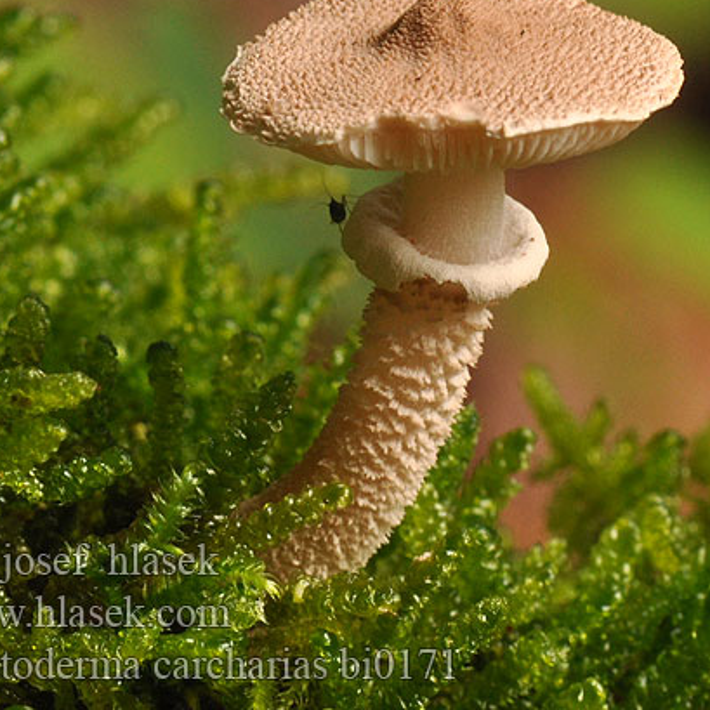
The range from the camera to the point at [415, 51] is 5.1in.
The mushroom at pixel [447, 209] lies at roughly 5.3in from the camera.
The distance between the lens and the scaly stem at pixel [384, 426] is 5.6in.
